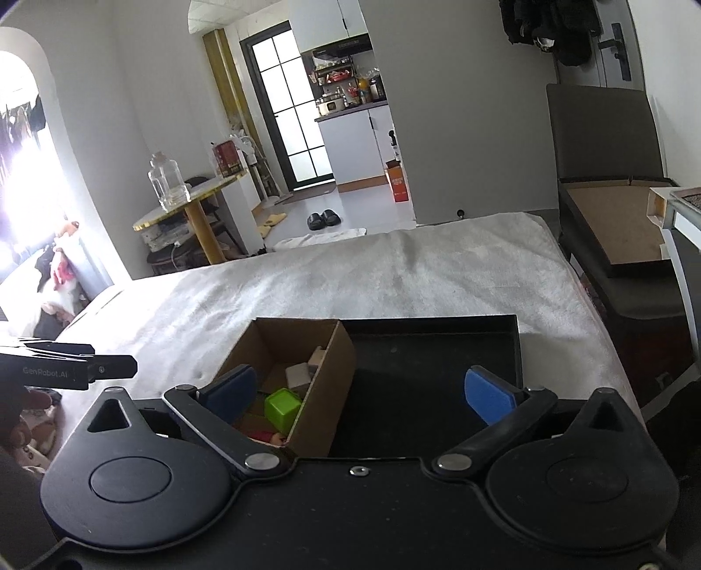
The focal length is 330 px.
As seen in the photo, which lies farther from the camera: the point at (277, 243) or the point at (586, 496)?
Probably the point at (277, 243).
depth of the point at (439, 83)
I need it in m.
It's 1.24 metres away.
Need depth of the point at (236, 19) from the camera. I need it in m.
About 2.23 metres.
